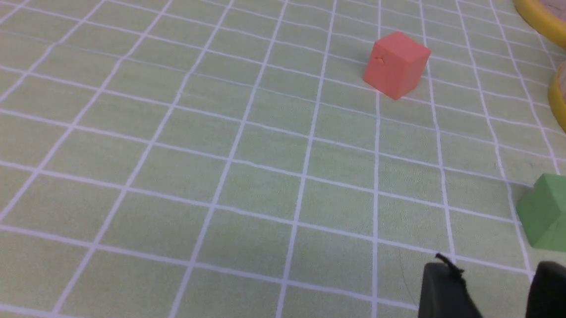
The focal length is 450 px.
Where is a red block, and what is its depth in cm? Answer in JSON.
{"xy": [399, 56], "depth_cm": 35.5}
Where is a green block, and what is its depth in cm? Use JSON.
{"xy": [562, 212], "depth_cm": 27.8}
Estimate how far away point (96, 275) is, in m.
0.219
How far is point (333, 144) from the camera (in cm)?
32.2
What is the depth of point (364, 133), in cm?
33.8
